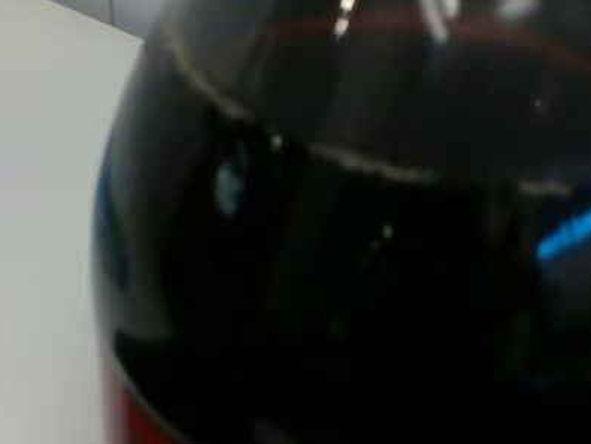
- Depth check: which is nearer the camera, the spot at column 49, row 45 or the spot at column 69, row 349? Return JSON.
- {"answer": "spot at column 69, row 349"}
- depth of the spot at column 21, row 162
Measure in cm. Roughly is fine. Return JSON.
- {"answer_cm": 41}
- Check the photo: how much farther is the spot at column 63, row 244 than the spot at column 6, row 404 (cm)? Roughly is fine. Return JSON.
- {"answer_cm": 7}
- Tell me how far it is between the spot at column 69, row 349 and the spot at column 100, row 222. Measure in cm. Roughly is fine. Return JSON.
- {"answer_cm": 6}
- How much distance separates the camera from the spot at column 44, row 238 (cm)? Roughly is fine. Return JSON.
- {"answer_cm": 36}
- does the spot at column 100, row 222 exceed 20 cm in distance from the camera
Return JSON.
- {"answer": true}
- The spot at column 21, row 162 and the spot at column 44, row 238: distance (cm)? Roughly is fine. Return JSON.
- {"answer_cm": 6}
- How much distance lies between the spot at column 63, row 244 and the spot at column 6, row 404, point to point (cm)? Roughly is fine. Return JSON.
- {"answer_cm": 9}
